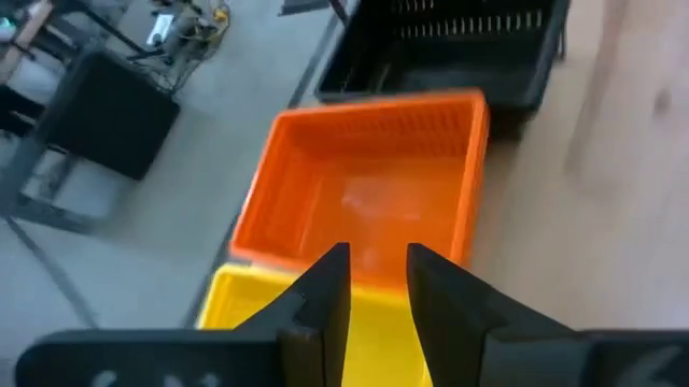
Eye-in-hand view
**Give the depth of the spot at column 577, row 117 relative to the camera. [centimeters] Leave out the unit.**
27.8

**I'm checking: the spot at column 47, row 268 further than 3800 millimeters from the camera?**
no

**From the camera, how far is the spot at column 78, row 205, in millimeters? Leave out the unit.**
2492

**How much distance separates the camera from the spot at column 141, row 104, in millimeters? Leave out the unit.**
2025

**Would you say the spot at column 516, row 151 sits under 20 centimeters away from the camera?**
no

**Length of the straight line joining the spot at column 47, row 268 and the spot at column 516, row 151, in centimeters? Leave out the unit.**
312.5

